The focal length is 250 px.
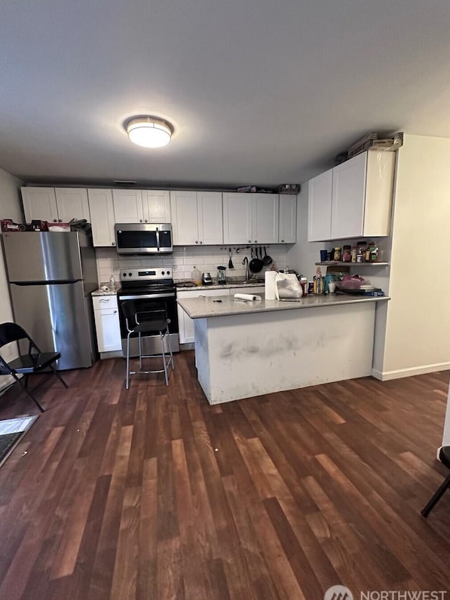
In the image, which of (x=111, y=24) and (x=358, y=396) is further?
(x=358, y=396)

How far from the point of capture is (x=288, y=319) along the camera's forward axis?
2412 mm

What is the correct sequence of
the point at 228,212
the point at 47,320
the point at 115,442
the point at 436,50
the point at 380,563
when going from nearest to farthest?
the point at 380,563, the point at 436,50, the point at 115,442, the point at 47,320, the point at 228,212

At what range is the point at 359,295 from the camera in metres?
2.67

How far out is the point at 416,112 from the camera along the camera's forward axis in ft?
6.54

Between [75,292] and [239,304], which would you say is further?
[75,292]

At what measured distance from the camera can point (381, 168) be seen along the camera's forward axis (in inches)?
92.1

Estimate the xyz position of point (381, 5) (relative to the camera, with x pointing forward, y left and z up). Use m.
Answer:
(1.11, -0.68, 1.29)

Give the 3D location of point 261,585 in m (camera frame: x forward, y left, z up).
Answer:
(1.02, -0.15, -1.15)

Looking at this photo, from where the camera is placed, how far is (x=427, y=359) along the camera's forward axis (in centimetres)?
283

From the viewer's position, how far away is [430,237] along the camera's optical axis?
2561 mm

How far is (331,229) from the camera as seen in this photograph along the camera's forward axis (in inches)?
110

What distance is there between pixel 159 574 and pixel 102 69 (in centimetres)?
251

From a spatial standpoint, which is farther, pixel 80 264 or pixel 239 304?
pixel 80 264

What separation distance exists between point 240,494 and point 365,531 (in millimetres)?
618

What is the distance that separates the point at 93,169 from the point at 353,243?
3.22m

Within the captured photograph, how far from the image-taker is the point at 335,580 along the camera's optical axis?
3.40 feet

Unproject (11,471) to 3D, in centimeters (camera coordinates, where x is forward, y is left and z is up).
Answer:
(159, 138, -111)

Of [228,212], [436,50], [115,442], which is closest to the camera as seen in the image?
[436,50]

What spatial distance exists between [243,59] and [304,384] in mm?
2591

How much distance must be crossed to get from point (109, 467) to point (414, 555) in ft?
5.43

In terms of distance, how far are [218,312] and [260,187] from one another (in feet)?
9.15

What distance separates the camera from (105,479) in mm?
1526
